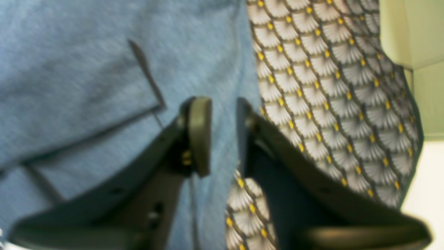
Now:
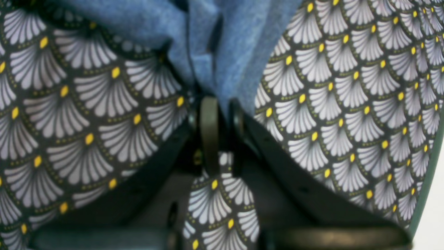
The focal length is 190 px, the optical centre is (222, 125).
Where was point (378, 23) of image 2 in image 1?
out of view
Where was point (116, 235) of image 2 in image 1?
on the gripper
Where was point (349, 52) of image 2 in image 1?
out of view
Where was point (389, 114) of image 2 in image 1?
out of view
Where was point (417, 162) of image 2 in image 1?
out of view
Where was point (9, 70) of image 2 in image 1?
out of view
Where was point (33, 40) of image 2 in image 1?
out of view
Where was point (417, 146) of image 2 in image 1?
out of view
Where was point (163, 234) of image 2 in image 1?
on the gripper
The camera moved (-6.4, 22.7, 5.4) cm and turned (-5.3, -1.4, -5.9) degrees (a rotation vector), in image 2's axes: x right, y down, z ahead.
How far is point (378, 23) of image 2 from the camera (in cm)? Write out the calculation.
In image 1: out of view, so can't triangulate
Estimated depth ≈ 15.1 cm
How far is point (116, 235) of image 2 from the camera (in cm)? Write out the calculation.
In image 1: it moves with the camera, so can't triangulate
Estimated depth ≈ 3.8 cm
